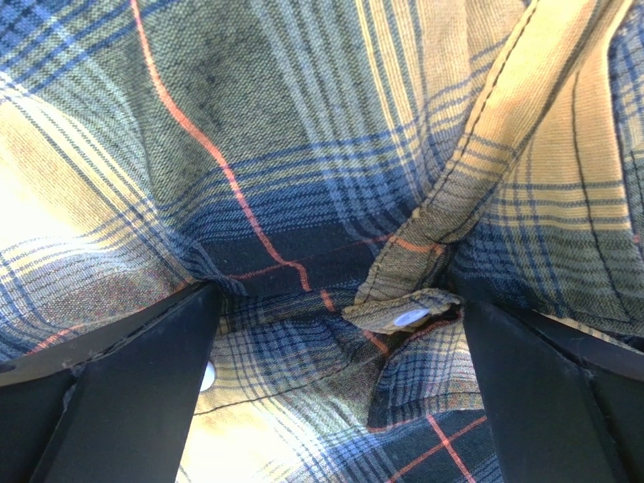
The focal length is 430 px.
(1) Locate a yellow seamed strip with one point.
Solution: (528,131)
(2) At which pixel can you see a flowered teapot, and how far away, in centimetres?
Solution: I don't see the flowered teapot anywhere in the frame.
